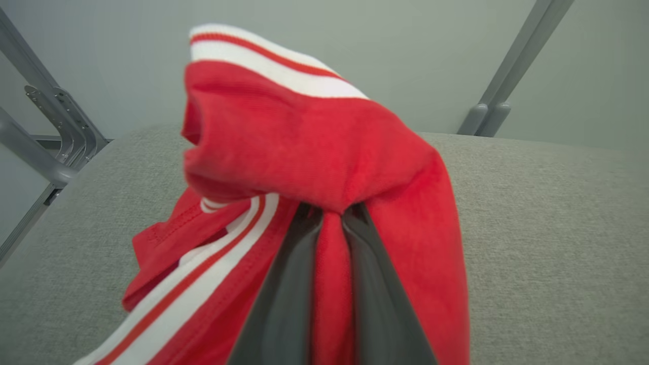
Is the distance from the camera to point column 402, row 13 smaller than the distance from the camera to point column 468, row 72?
A: Yes
B: No
=> A
Where along the depth axis is point column 294, row 28, counting from the camera?
A: 74 centimetres
B: 38 centimetres
=> B
quick check: point column 404, row 91 or point column 534, row 195 closer to cam?
A: point column 534, row 195
B: point column 404, row 91
=> A
Tell me the distance from the viewpoint to point column 579, row 194.
A: 21 centimetres
B: 33 centimetres
C: 54 centimetres
=> A
